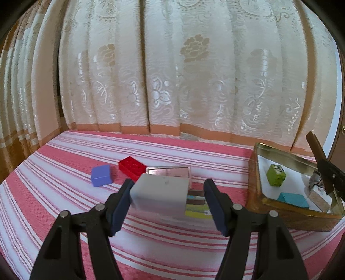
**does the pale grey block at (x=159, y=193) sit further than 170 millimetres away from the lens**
no

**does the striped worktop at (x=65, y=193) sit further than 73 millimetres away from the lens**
yes

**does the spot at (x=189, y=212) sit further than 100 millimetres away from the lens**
yes

